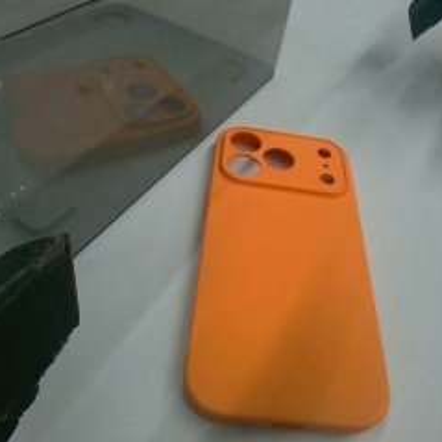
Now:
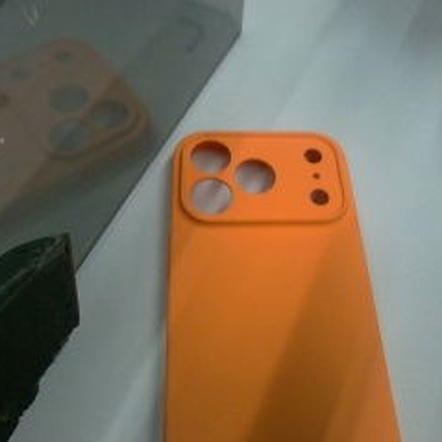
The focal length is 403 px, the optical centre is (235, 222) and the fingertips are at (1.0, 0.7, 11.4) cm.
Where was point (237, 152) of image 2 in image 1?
[267, 142]
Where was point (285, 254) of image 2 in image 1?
[298, 211]
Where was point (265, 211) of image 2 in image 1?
[285, 181]
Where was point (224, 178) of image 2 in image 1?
[255, 156]
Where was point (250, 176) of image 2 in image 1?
[275, 161]
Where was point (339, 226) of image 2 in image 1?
[342, 200]
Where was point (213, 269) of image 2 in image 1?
[241, 212]
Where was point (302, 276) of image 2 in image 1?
[310, 228]
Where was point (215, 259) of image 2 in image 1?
[243, 206]
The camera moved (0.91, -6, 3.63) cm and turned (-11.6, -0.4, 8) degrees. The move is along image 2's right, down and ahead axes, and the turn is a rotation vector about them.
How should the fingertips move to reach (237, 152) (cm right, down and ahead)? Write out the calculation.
Match in image 1: (267, 142)
Lens distortion: small
With the camera's turn undone = (267, 142) rotated by (11.6, 0.4, -8) degrees = (254, 48)
Parallax in y = 48 - 152 = -104 px
Pixels from centre = 48 - 222 = -174 px
Depth = (focal length * move down - pixels from centre * move ahead) / parallax = (403 * (-6) - (-174) * 3.63) / (-104) = (-2418 - (-631.62)) / (-104) = -1786.38 / (-104) = 17.2 cm
Right of the camera = (x - centre x) * depth / focal length = (237 - 235) * 17.2 / 403 = 0.1 cm
Down from the camera = (y - centre y) * depth / focal length = (152 - 222) * 17.2 / 403 = -3.0 cm
From the fingertips = (right, down, depth) - fingertips = (0.1, -3.0, 17.2) - (1.0, 0.7, 11.4) = (-0.9, -3.7, 5.8) cm
If I closed now, would that point be between the fingertips? no
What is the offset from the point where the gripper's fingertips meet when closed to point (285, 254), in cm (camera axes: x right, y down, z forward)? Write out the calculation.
Match in image 1: (298, 211)
Lens distortion: small
With the camera's turn undone = (298, 211) rotated by (11.6, 0.4, -8) degrees = (295, 119)
Parallax in y = 119 - 254 = -135 px
Pixels from centre = 119 - 222 = -103 px
Depth = (focal length * move down - pixels from centre * move ahead) / parallax = (403 * (-6) - (-103) * 3.63) / (-135) = (-2418 - (-373.89)) / (-135) = -2044.11 / (-135) = 15.1 cm
Right of the camera = (x - centre x) * depth / focal length = (285 - 235) * 15.1 / 403 = 1.9 cm
Down from the camera = (y - centre y) * depth / focal length = (254 - 222) * 15.1 / 403 = 1.2 cm
From the fingertips = (right, down, depth) - fingertips = (1.9, 1.2, 15.1) - (1.0, 0.7, 11.4) = (0.9, 0.5, 3.7) cm
If I closed now, would that point be between the fingertips? no
